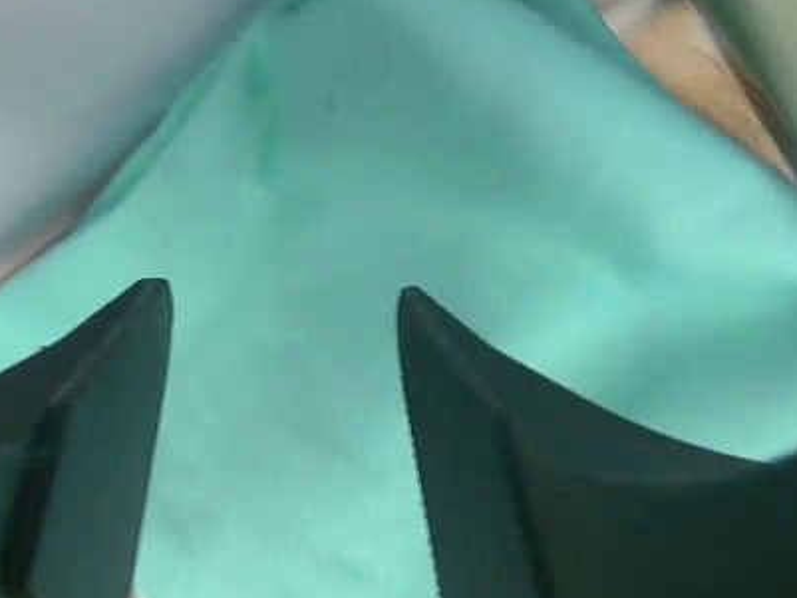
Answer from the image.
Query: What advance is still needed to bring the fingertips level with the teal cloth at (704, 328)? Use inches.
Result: roughly 0.4 in
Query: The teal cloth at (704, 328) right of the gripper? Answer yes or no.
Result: yes
